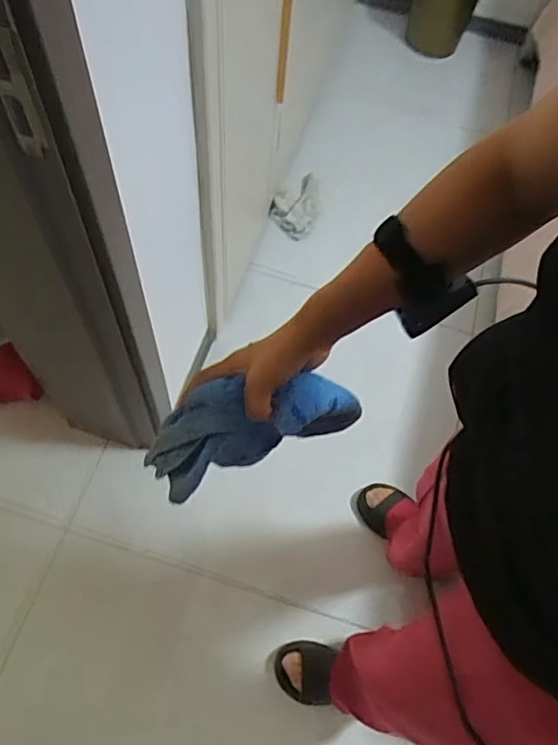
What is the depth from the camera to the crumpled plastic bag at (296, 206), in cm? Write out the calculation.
Opposite edges: (303, 176), (303, 238)
Real size across the view ≈ 14.2 cm
Apparent size = 238 - 176 = 62 px
Focal length ≈ 570 px
Distance = focal length × real size / apparent size = 570 × 14.2 / 62 = 130.5 cm
